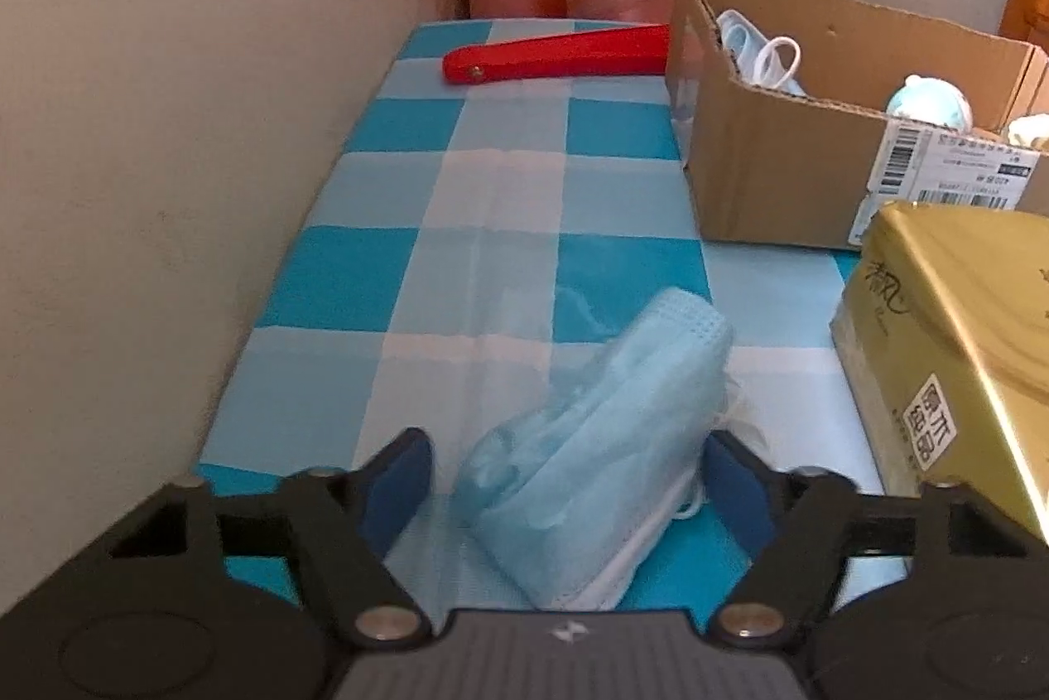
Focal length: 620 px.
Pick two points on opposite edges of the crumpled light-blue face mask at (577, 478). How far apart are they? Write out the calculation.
Physical span ≈ 8.3 cm
Opposite edges: (507, 581), (701, 297)
Span in the image = √((701 − 507)² + (581 − 297)²) = 344 px
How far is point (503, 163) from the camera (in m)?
0.274
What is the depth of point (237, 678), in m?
0.046
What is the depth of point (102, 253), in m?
0.122
